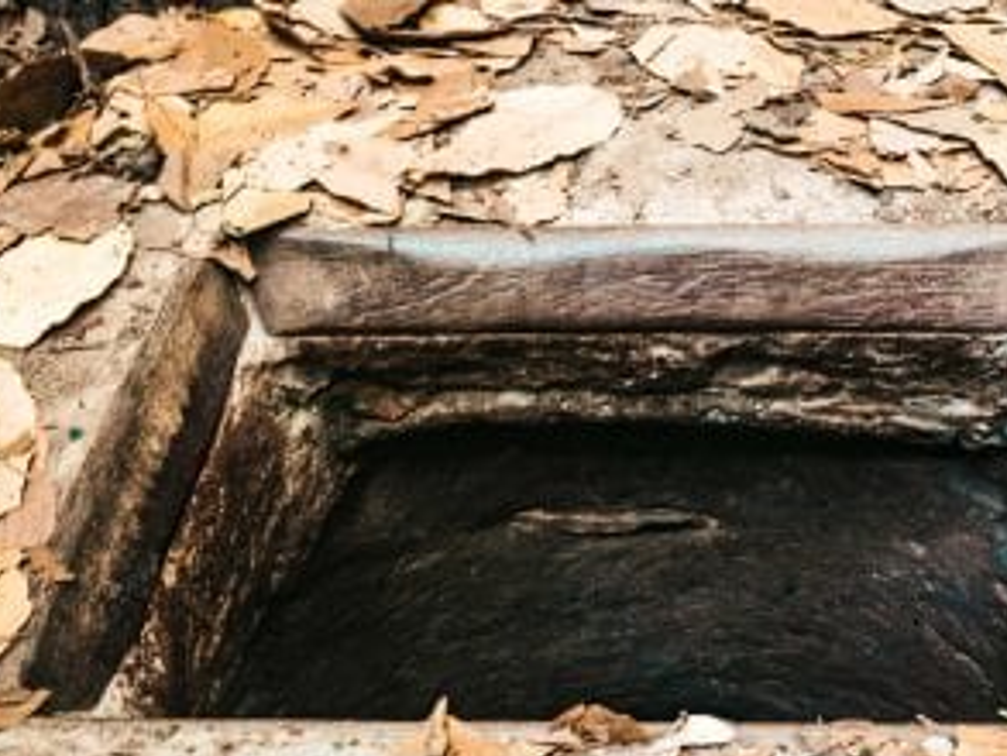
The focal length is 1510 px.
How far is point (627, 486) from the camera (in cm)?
68.8
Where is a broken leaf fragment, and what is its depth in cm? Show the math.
Pixel: (527, 128)
Opposite edges: (421, 166), (620, 104)
Span in the image = √((620 − 421)² + (166 − 104)²) = 208 px
Physical span ≈ 7.8 cm
Depth = focal length × physical span ÷ span in the image = 1510 × 7.8 ÷ 208 = 56.6 cm
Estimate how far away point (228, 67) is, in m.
0.600
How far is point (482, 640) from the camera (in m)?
0.763
